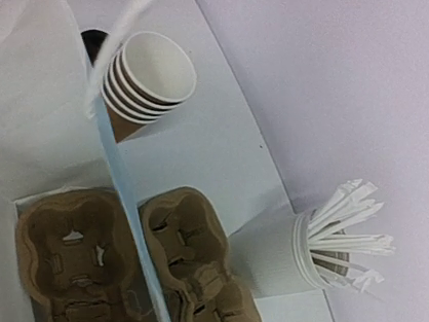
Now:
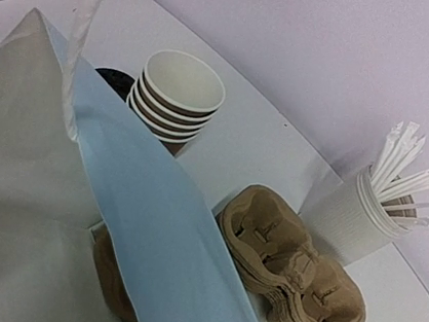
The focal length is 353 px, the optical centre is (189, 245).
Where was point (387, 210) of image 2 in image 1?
[316, 258]
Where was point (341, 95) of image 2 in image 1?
[323, 137]
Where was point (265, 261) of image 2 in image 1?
[174, 263]
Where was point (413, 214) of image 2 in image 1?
[343, 272]
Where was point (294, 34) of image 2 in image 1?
[300, 64]
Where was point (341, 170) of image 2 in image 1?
[298, 207]
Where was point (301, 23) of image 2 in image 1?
[311, 56]
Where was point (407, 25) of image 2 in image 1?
[412, 93]
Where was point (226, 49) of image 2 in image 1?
[233, 56]
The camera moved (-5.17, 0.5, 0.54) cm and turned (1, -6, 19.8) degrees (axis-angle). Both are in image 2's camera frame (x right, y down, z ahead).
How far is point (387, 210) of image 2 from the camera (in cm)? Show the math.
In image 1: (316, 258)
Lens distortion: too large to triangulate
Estimated depth ≈ 41.0 cm
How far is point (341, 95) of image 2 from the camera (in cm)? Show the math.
In image 1: (323, 137)
Lens distortion: too large to triangulate
Estimated depth ≈ 55.1 cm
